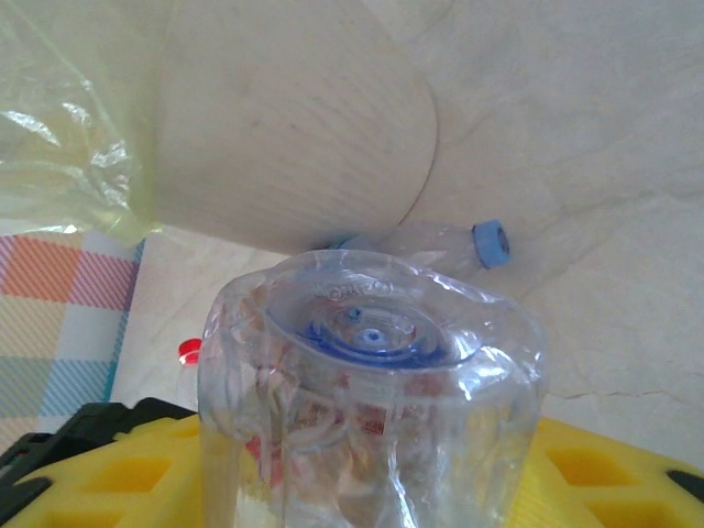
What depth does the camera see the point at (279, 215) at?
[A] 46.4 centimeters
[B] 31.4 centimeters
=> B
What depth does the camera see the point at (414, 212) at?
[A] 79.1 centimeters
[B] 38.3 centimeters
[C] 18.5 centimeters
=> B
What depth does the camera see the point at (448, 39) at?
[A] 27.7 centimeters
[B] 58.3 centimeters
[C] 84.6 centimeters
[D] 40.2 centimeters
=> D
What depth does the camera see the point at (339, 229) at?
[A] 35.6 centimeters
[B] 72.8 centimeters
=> A
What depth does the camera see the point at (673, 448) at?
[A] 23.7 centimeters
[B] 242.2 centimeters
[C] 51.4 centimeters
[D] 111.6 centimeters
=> A
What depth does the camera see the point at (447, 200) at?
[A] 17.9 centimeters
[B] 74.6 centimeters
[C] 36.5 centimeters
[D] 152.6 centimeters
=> C
